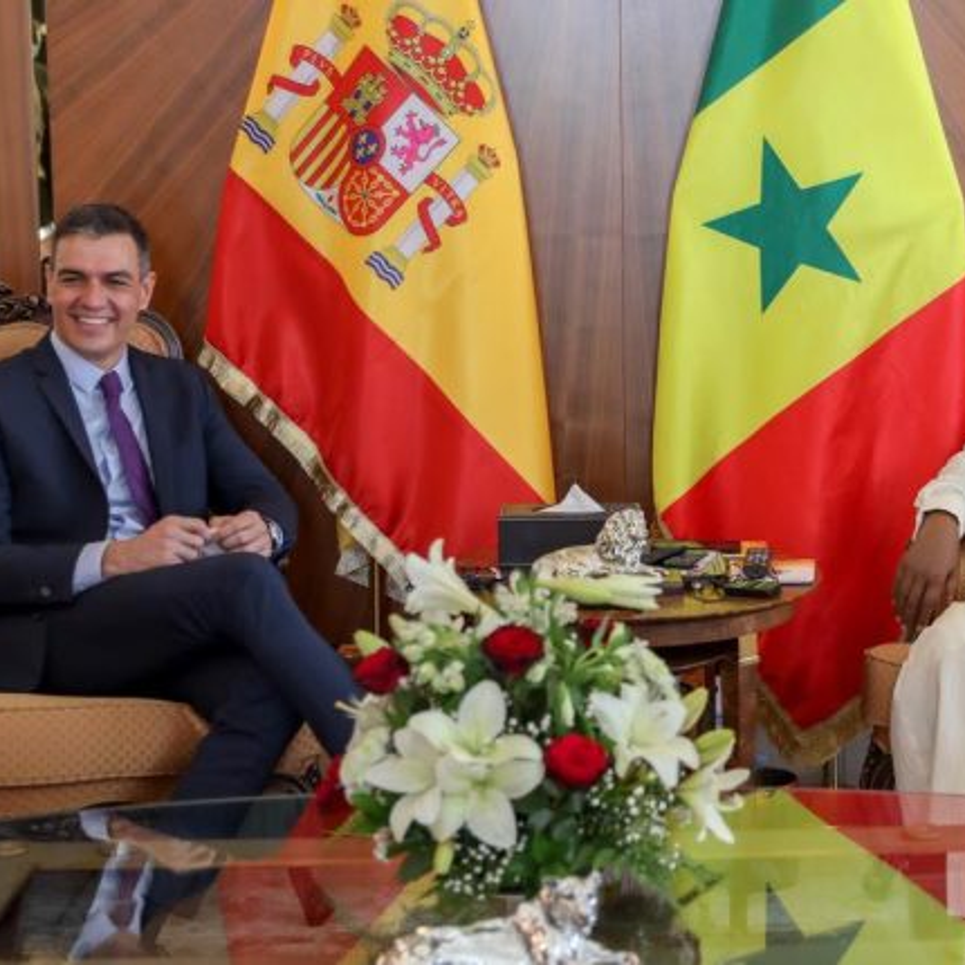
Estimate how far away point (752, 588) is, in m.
3.562
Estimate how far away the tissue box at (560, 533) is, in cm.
370.3
